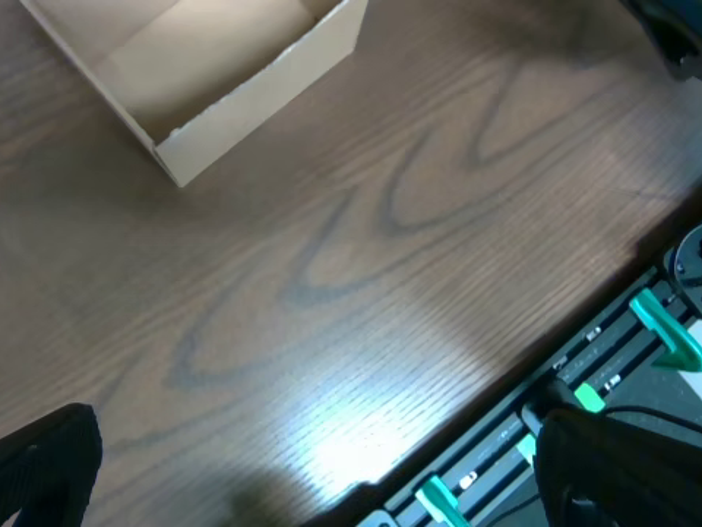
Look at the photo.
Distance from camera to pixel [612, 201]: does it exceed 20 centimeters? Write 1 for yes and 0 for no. 1
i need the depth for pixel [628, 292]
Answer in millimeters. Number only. 407
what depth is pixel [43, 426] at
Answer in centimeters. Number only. 7.6
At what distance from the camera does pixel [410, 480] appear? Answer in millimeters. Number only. 383
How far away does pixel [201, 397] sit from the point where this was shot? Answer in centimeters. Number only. 36.4
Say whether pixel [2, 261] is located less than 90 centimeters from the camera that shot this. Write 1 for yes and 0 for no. 1
